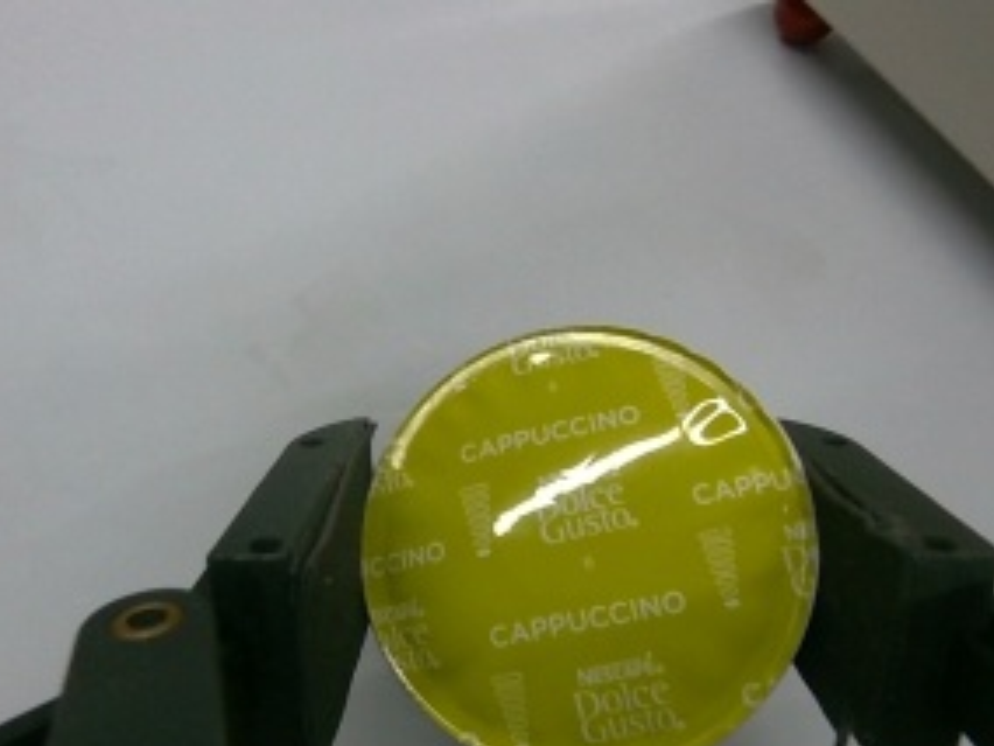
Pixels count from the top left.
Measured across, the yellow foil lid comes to 50mm.
